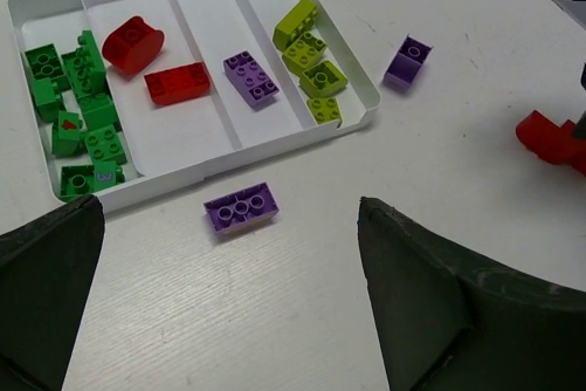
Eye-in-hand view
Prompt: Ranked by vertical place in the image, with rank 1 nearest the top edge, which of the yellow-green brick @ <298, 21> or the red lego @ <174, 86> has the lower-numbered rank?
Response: the yellow-green brick

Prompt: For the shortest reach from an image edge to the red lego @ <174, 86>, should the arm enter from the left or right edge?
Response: left

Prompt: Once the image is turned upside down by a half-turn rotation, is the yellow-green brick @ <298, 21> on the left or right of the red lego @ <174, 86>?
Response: left

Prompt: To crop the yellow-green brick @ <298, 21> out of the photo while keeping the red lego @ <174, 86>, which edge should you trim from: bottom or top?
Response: top

